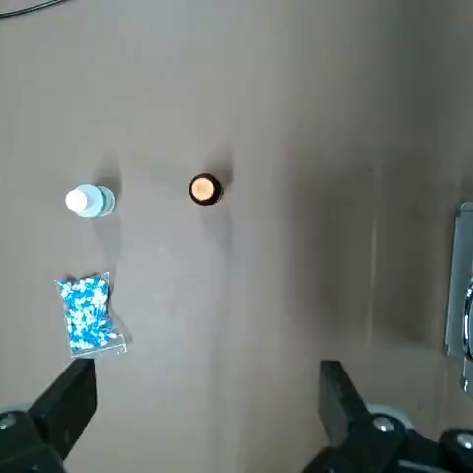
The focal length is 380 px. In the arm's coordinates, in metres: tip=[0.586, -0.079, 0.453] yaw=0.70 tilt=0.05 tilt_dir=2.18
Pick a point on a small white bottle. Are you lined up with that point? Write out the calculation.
Small white bottle: at (89, 201)
Spot straight below the gripper: (228, 253)
Error right in the picture ≈ -0.189 m
Error up in the picture ≈ 0.080 m
Picture right, in the arm's axes = (cos(yaw), sin(yaw)) = (cos(0.70), sin(0.70)) = (0.765, 0.644)
Picture up, in the arm's axes = (-sin(yaw), cos(yaw)) = (-0.644, 0.765)
Move = error right * picture right + error up * picture up = -0.189 * (0.765, 0.644) + 0.080 * (-0.644, 0.765) = (-0.196, -0.061) m
Target = tip + move = (0.586, -0.079) + (-0.196, -0.061) = (0.390, -0.140) m
Distance to move = sqrt((-0.196)^2 + (-0.061)^2) = 0.205 m
Lined up (within 0.02 m)? 0.205 >= 0.02, so no
